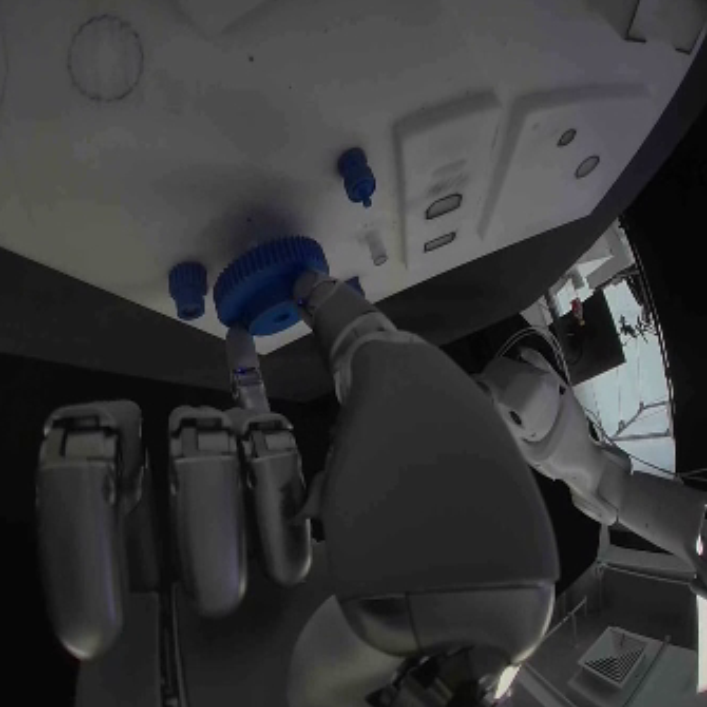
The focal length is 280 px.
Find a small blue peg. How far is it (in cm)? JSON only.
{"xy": [357, 180], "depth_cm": 10.8}
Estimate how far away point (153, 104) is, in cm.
6.5
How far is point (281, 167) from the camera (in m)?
0.107
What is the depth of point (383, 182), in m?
0.130
